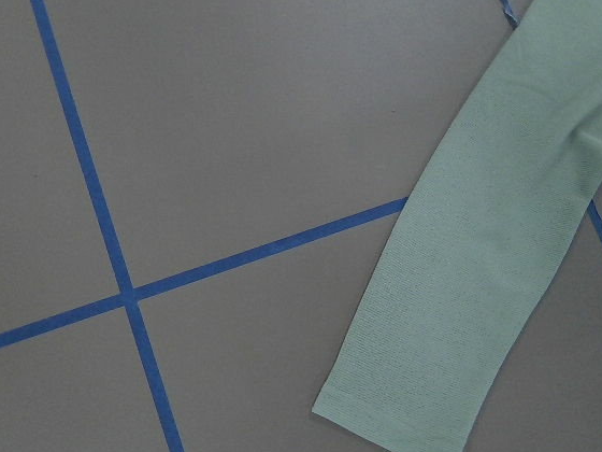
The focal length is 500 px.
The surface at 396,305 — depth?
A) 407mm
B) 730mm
A
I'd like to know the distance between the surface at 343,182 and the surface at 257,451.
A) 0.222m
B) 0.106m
A
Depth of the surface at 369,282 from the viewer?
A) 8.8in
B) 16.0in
B
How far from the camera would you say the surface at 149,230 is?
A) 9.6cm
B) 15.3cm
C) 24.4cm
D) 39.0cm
D
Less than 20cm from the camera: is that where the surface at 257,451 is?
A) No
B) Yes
A
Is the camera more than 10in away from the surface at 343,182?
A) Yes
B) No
A
